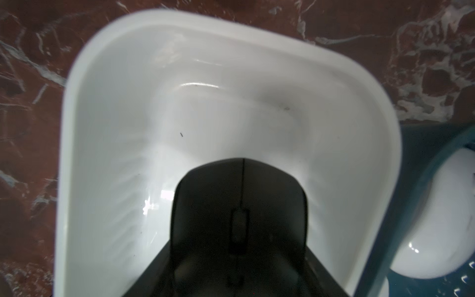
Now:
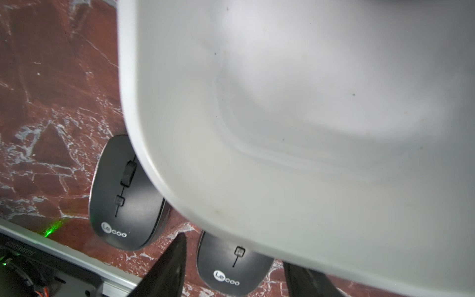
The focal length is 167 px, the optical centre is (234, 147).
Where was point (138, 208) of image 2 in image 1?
out of view
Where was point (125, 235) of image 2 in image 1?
out of view
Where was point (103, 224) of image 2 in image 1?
out of view
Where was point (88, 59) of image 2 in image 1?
[40, 235]
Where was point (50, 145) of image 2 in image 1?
out of view
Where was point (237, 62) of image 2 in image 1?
[148, 244]
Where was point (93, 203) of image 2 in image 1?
out of view
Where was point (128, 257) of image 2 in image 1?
out of view
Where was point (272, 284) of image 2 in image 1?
out of view
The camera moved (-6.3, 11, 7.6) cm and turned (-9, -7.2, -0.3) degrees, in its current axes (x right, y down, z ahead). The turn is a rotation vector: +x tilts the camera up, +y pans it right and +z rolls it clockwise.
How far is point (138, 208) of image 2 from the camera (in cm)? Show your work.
Same point in image 1: out of view, so can't triangulate
Estimated depth: about 11.9 cm
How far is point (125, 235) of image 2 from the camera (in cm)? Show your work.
Same point in image 1: out of view, so can't triangulate
Estimated depth: about 12.4 cm
